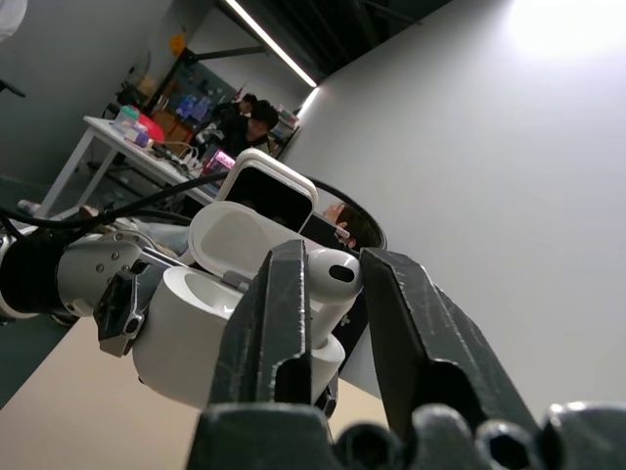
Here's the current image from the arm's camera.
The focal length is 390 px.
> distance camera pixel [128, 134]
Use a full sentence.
The distance between the lens and pixel [128, 134] is 161.0 cm.
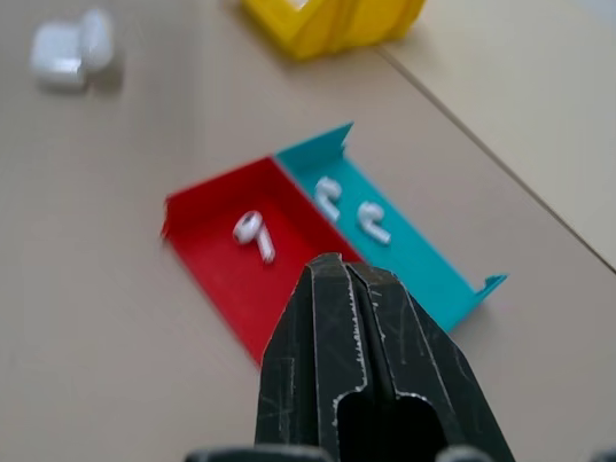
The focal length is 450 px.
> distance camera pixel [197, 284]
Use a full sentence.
The distance between the lens and pixel [197, 284] is 25.8 cm.
